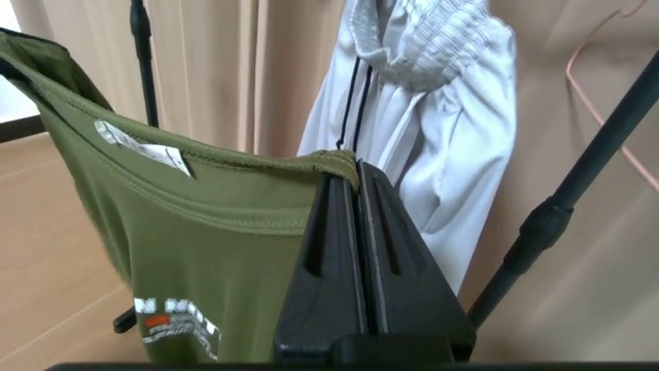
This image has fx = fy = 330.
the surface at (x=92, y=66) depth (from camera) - 1.022 m
